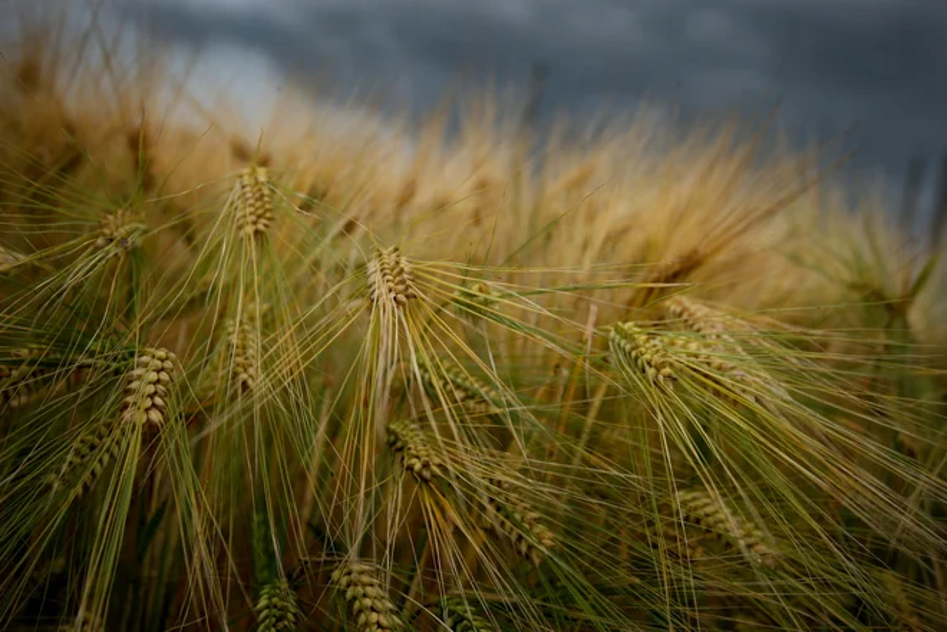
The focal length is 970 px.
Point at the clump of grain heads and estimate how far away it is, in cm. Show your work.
Position in the image: (726, 524)
Endpoints: (677, 493), (778, 560)
Span in the image = sqrt((778 - 677)^2 + (560 - 493)^2) = 121 px
Actual span ≈ 7.0 cm
Depth = focal length * actual span / span in the image = 970 * 7.0 / 121 = 56.1 cm
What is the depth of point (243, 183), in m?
0.578
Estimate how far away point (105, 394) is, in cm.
53.2
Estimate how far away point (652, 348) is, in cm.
52.6
